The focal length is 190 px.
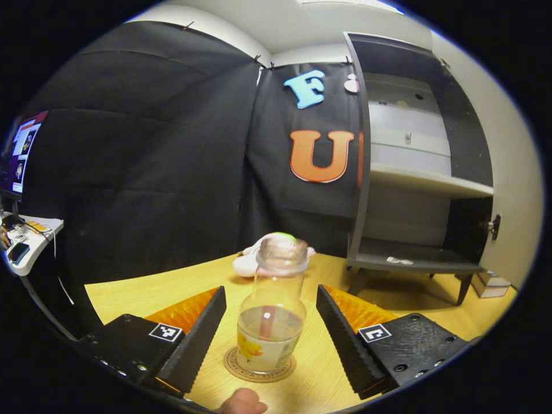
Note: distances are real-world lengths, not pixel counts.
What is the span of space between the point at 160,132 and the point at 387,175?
2.736 feet

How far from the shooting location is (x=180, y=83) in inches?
23.49

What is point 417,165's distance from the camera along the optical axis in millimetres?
463

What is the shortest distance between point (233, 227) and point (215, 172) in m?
0.326

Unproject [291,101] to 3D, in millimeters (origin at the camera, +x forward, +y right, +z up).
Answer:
(874, 83, 673)

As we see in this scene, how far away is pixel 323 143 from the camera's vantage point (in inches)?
30.82

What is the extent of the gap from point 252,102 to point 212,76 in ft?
0.999

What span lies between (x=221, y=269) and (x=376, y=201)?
52.4cm

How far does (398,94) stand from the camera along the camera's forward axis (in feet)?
1.523

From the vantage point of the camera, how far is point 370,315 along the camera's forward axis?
3.27 inches

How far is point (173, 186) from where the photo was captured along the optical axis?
0.705 m

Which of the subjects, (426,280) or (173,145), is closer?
(426,280)

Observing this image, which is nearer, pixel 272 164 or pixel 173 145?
pixel 173 145

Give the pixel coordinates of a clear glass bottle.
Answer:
[271, 322]

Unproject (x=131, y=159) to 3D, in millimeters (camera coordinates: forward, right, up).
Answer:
(558, -593, 223)

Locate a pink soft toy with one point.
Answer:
[256,261]

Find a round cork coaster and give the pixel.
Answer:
(260, 376)

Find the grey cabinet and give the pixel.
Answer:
(417, 189)

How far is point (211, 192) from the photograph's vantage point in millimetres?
821

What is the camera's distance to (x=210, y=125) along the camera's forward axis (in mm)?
764

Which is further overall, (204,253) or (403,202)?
(204,253)
